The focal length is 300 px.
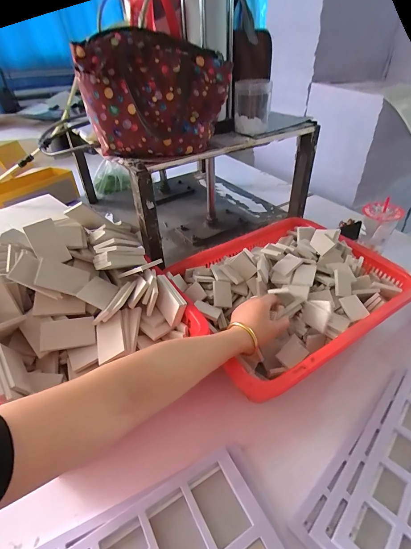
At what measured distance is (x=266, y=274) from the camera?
2.038 feet

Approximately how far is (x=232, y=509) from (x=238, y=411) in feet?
0.47

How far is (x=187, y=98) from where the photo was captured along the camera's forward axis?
534mm

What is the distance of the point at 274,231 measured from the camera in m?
0.78

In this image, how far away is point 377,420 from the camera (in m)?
0.50

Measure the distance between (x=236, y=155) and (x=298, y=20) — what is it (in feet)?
3.26

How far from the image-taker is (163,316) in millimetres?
556

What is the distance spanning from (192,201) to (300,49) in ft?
2.18

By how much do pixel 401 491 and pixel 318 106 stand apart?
1.24 meters

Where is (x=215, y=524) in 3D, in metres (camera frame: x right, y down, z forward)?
(0.014, 0.342, 0.406)

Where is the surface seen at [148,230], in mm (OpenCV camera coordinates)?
(-122, -93, 637)

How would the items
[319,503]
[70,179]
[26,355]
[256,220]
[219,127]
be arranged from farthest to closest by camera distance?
1. [70,179]
2. [256,220]
3. [219,127]
4. [26,355]
5. [319,503]

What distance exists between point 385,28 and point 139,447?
158.7cm

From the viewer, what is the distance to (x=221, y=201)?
1.03 meters

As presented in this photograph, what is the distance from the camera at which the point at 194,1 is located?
0.54 meters

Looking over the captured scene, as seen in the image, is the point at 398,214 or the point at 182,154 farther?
the point at 398,214

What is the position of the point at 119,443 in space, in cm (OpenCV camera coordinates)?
(-14.7, 28.8, 50.5)

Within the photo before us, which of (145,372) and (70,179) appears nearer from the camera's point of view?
(145,372)

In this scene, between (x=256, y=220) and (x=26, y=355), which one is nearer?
(x=26, y=355)

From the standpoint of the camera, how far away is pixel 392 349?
0.66 meters

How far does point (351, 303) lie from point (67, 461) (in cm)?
52.9

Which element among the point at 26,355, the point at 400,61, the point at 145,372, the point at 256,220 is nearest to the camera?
the point at 145,372

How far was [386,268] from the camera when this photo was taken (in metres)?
0.65
